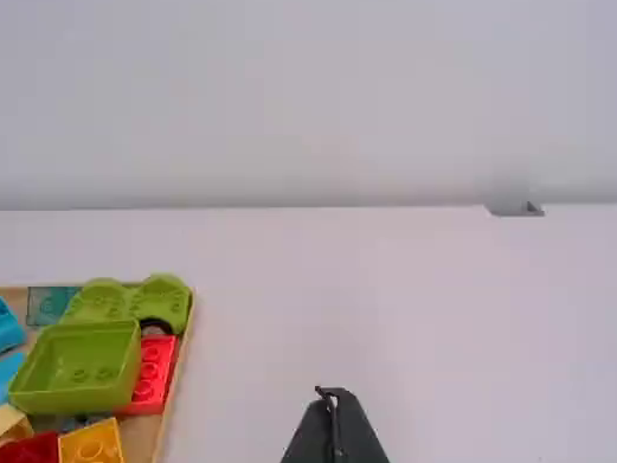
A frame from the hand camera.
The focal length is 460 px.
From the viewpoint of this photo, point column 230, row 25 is 0.499 meters away.
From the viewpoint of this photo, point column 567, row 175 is 0.583 meters away.
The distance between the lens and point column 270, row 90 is 0.531 meters.
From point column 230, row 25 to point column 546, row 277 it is 0.414 meters.
